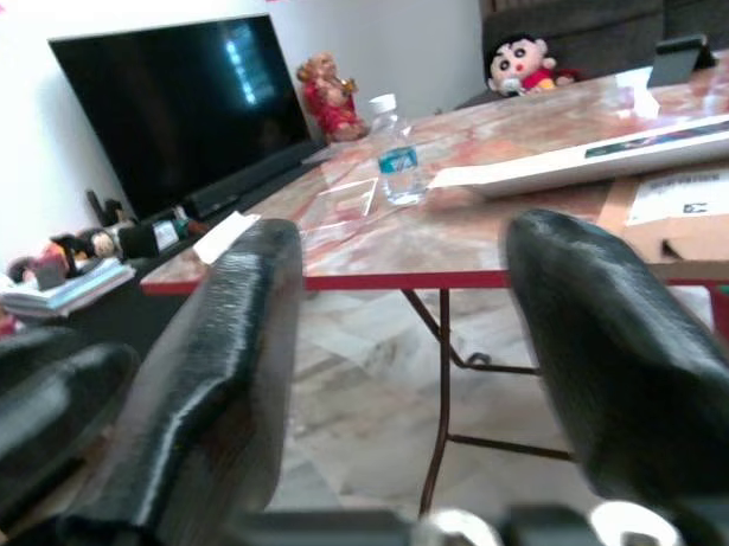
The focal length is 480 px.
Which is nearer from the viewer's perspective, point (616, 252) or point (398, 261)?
point (616, 252)

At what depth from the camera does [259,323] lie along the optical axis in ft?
0.199

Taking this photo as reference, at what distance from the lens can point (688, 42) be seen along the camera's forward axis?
81.5cm

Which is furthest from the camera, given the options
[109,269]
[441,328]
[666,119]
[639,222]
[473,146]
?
[109,269]

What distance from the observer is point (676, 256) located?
0.323 meters

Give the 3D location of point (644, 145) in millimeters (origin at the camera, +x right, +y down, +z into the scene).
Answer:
(256, -117, 440)

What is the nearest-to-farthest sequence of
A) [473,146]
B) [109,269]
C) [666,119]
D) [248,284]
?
[248,284]
[666,119]
[473,146]
[109,269]

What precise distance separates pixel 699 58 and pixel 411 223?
0.647m

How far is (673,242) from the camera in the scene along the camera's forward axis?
0.340 m

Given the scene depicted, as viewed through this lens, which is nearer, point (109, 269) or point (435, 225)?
point (435, 225)

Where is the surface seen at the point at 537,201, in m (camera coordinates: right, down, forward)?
(0.180, -0.074, 0.502)

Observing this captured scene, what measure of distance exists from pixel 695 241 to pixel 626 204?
0.333 feet

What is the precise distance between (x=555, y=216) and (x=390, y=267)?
14.62 inches

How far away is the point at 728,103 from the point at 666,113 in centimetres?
6.6

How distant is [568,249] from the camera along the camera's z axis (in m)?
0.074

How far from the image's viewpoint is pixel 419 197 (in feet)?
2.078

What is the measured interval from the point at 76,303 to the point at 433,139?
0.948m

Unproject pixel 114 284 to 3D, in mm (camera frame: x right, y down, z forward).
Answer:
(-661, 32, 1251)

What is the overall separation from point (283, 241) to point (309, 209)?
2.176 feet

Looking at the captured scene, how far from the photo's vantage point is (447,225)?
515 mm

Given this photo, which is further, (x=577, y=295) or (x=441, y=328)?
(x=441, y=328)

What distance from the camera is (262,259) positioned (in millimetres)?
72

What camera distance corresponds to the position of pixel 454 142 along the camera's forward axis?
868 millimetres
